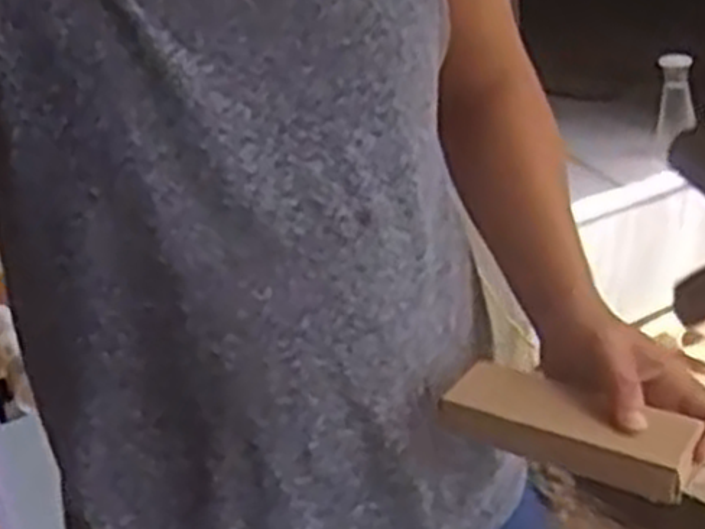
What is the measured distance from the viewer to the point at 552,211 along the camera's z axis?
2.778 ft

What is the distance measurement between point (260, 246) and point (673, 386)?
278mm

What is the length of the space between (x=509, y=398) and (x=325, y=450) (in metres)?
0.125

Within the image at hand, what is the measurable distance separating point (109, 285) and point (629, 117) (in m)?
2.049

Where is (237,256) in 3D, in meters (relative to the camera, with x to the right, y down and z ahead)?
(-0.072, -0.005, 0.713)

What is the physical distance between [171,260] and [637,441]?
310mm

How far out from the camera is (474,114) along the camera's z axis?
2.870 ft

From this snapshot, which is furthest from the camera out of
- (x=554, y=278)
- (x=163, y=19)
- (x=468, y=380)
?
(x=554, y=278)

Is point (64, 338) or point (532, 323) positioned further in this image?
point (532, 323)

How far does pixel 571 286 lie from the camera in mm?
812

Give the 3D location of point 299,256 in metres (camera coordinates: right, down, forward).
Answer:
(-0.034, -0.005, 0.726)

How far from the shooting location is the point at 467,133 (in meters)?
0.877

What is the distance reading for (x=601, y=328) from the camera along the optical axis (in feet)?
2.457

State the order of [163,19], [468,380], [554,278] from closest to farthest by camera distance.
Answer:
[163,19]
[468,380]
[554,278]

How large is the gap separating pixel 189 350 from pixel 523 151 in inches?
12.15

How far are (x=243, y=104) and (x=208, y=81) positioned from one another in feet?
0.083

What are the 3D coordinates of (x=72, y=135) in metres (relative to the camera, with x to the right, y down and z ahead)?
(-0.169, -0.078, 0.690)

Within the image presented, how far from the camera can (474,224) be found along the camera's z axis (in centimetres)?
87.7

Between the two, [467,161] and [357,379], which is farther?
[467,161]

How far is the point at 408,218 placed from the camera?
0.762 meters

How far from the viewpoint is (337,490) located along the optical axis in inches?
30.00

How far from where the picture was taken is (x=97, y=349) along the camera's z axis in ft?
2.483
